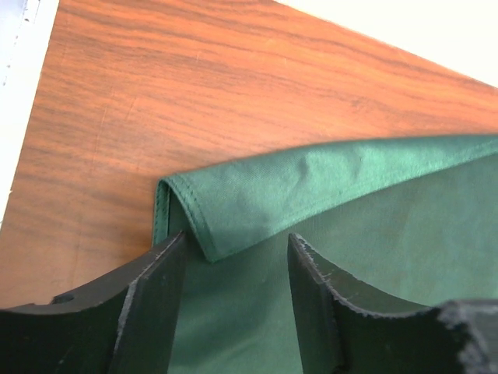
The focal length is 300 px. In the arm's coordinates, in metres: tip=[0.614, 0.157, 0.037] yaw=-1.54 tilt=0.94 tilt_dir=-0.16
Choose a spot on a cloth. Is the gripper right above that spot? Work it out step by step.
Cloth: at (400, 210)
Spot straight below the gripper: (236, 239)
Offset right in the picture ≈ 0.109 m
Offset up in the picture ≈ 0.014 m
Picture right, in the arm's axes = (cos(yaw), sin(yaw)) = (cos(-1.54), sin(-1.54)) = (0.031, -1.000)
Picture up, in the arm's axes = (-sin(yaw), cos(yaw)) = (1.000, 0.031)
Move = offset right * picture right + offset up * picture up = 0.109 * (0.031, -1.000) + 0.014 * (1.000, 0.031) = (0.017, -0.109) m
New position = tip + move = (0.614, 0.157) + (0.017, -0.109) = (0.631, 0.048) m
Length of the move = sqrt(0.017^2 + (-0.109)^2) = 0.110 m
Lined up (within 0.02 m)? 0.110 >= 0.02, so no
